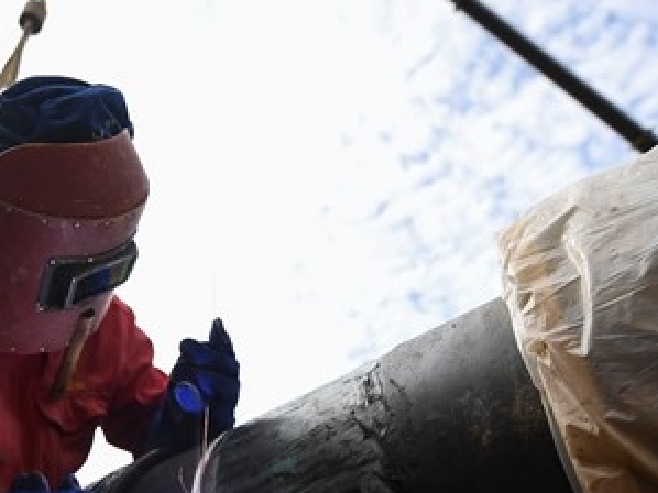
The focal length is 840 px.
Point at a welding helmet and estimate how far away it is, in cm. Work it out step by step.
Pixel: (47, 216)
Opposite edges: (7, 351), (86, 84)
Size in pixels = √((86 − 7)² + (351 − 84)²) = 278 px
Real size ≈ 35.7 cm
Depth = focal length × real size / size in pixels = 840 × 35.7 / 278 = 107.9 cm
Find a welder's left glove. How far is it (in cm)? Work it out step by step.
Pixel: (199, 392)
Opposite edges: (174, 450), (225, 329)
Size in pixels = √((225 − 174)² + (450 − 329)²) = 131 px
Real size ≈ 17.7 cm
Depth = focal length × real size / size in pixels = 840 × 17.7 / 131 = 113.5 cm
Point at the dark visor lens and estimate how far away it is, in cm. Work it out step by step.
Pixel: (84, 276)
Opposite edges: (40, 296), (135, 254)
Size in pixels = √((135 − 40)² + (296 − 254)²) = 104 px
Real size ≈ 13.5 cm
Depth = focal length × real size / size in pixels = 840 × 13.5 / 104 = 109.0 cm
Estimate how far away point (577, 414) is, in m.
0.630
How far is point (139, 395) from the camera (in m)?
1.295
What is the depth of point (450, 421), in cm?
73.7
